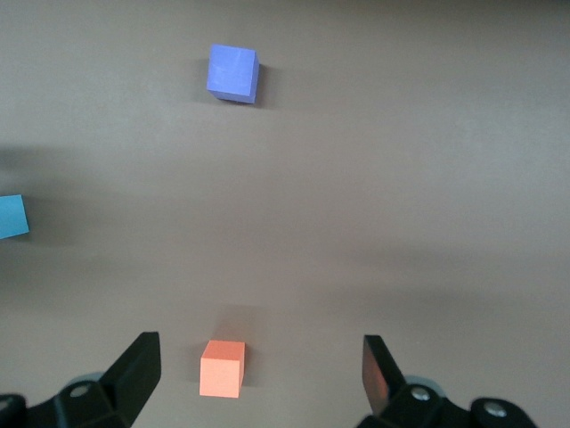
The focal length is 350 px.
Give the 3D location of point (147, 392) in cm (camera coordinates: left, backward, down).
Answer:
(5.6, -13.7, 7.1)

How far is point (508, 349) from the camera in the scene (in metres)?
0.574

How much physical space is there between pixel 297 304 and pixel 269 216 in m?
0.153

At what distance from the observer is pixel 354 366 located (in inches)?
22.89

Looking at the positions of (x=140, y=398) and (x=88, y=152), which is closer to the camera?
(x=140, y=398)

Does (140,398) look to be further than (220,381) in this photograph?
No

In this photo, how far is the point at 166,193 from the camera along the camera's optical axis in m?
0.538

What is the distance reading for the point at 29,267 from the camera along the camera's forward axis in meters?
0.557

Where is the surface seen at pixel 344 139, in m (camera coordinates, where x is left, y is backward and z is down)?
(-0.087, -0.525, -0.116)

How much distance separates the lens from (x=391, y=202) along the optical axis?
0.539 m

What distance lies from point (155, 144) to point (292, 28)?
26.9 cm

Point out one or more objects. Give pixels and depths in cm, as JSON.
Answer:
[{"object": "orange block", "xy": [223, 367], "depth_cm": 52.5}]

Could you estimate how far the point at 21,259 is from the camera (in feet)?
1.821

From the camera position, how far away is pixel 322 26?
1.648 feet

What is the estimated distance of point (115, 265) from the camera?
0.557 meters

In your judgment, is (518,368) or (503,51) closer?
(503,51)

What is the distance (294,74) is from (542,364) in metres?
0.629

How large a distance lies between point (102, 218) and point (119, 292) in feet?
0.413
